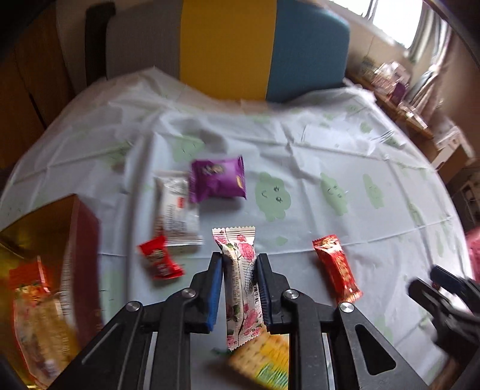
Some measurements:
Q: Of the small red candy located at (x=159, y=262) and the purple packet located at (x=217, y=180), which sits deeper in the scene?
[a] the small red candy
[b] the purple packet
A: [b] the purple packet
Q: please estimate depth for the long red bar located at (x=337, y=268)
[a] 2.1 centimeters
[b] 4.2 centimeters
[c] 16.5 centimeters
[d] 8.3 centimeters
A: [c] 16.5 centimeters
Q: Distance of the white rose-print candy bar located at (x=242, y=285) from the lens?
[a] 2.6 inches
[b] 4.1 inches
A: [b] 4.1 inches
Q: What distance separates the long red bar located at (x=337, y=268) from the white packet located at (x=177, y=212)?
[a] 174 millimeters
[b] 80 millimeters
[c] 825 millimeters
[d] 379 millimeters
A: [a] 174 millimeters
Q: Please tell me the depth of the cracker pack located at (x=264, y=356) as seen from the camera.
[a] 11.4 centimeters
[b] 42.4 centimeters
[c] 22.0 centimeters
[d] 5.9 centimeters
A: [a] 11.4 centimeters
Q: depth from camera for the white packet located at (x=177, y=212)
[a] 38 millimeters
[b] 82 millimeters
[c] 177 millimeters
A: [c] 177 millimeters
